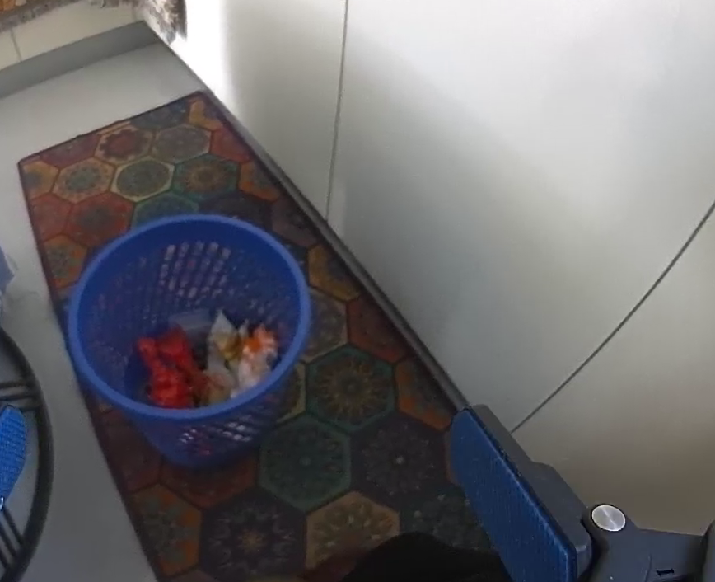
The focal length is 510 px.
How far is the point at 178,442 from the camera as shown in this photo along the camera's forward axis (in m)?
0.494

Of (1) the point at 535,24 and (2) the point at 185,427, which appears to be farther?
(2) the point at 185,427

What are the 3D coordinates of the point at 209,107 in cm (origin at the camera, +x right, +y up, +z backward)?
(-32.2, 41.6, -106.3)

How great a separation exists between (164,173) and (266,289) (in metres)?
0.485

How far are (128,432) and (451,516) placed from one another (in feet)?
1.480

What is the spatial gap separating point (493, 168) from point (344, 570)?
1.589 feet

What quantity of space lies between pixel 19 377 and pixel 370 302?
1.825ft

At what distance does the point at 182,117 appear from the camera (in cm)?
103.3

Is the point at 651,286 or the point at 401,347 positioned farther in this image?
the point at 401,347

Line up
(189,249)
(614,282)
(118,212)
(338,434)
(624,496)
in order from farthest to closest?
(118,212) > (338,434) > (189,249) > (624,496) > (614,282)

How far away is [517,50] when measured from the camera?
1.149ft

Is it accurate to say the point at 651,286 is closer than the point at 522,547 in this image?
No

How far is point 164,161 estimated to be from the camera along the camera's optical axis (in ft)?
3.086

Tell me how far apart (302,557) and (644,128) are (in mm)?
572

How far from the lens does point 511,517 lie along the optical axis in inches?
3.37

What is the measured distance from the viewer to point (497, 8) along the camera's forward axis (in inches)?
13.51

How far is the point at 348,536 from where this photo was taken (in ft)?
1.949

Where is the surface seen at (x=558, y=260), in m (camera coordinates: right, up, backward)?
(0.174, 0.024, -0.411)

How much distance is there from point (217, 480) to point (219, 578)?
0.432ft

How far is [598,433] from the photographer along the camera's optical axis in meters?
0.435

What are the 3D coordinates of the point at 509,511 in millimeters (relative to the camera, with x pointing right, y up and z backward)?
(30, -41, -87)

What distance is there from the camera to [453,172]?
1.575 ft

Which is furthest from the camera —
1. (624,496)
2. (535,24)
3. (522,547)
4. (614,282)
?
(624,496)
